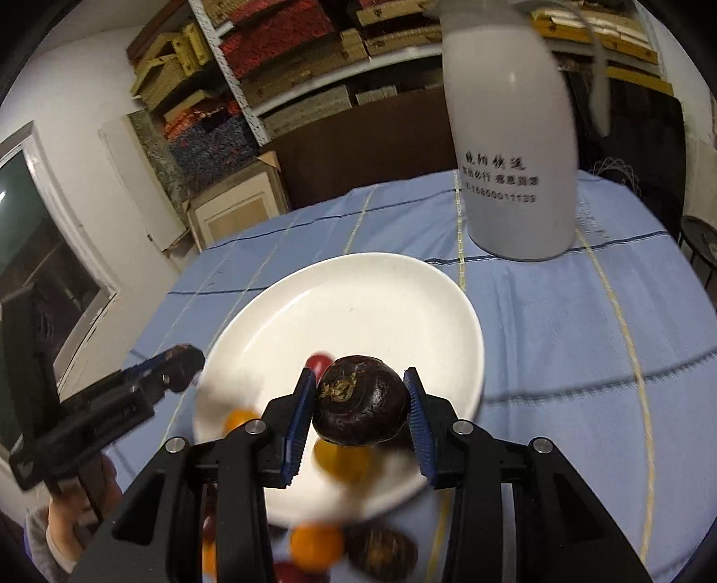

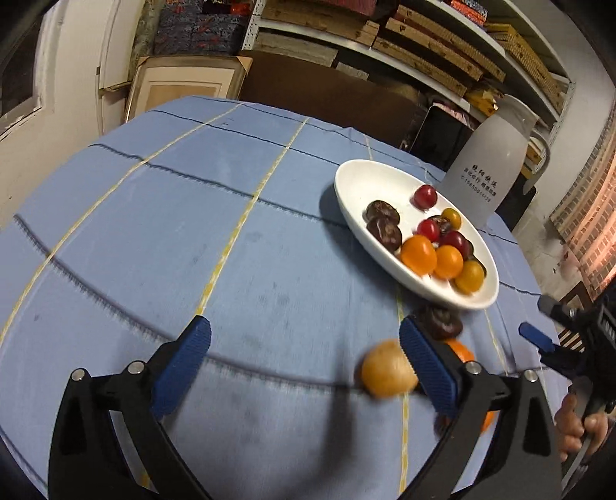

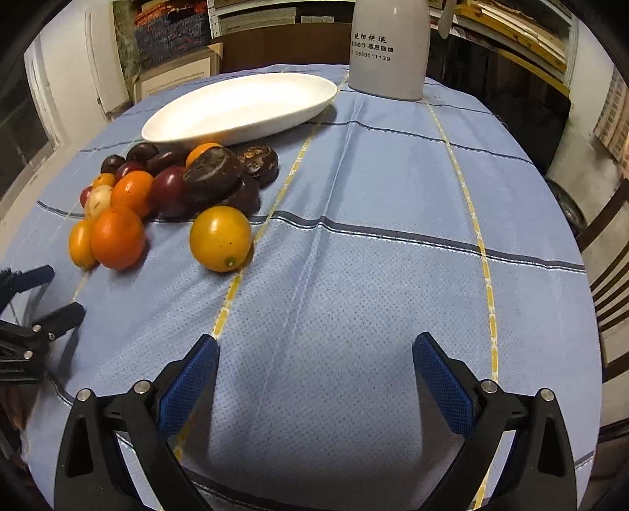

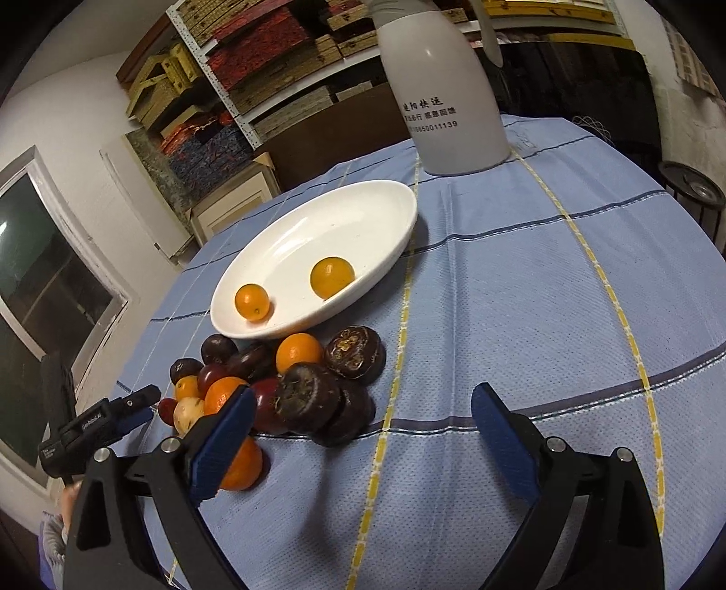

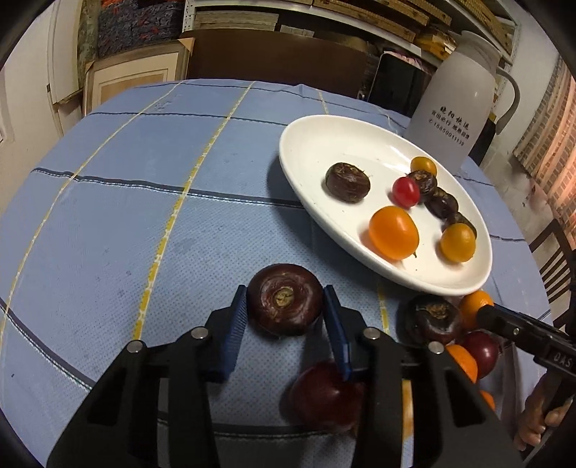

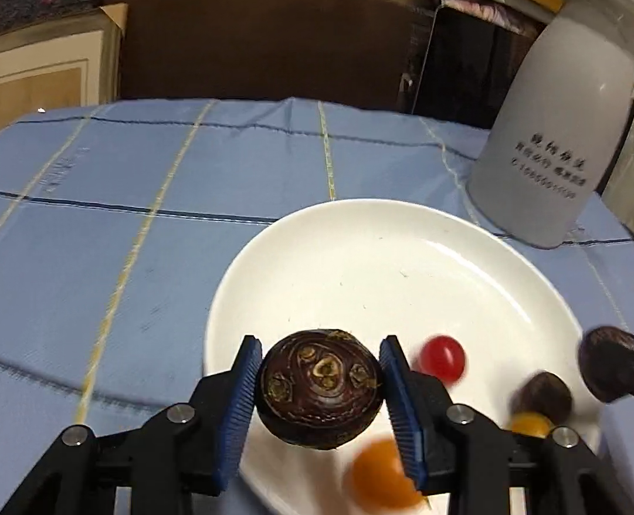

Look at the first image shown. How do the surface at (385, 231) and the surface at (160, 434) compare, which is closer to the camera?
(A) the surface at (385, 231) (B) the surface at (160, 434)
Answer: (B) the surface at (160, 434)
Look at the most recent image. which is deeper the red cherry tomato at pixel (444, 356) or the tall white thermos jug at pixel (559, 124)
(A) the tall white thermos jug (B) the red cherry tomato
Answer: (A) the tall white thermos jug
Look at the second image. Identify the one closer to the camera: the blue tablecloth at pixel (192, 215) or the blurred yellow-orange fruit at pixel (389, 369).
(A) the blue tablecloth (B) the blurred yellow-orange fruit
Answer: (B) the blurred yellow-orange fruit
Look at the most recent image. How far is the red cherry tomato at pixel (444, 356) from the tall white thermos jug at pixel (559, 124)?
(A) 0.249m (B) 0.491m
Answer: (A) 0.249m
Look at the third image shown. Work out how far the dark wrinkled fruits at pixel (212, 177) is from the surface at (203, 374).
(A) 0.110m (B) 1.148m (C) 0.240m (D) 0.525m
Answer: (A) 0.110m
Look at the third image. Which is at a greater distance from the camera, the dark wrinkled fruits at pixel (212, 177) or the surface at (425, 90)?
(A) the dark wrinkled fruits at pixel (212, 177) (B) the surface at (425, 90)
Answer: (B) the surface at (425, 90)
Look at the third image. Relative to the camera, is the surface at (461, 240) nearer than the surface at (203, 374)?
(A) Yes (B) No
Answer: (B) No
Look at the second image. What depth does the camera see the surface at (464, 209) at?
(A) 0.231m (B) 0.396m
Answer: (B) 0.396m
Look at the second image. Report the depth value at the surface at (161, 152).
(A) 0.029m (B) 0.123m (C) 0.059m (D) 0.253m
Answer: (D) 0.253m
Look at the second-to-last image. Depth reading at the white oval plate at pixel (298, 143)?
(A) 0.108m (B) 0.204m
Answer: (B) 0.204m
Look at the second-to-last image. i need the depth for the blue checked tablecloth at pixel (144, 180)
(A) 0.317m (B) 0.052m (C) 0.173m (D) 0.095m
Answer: (C) 0.173m
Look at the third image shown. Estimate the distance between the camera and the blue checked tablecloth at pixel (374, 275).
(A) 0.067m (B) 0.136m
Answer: (B) 0.136m
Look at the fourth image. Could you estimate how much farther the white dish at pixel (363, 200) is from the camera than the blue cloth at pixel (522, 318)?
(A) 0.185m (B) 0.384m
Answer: (A) 0.185m
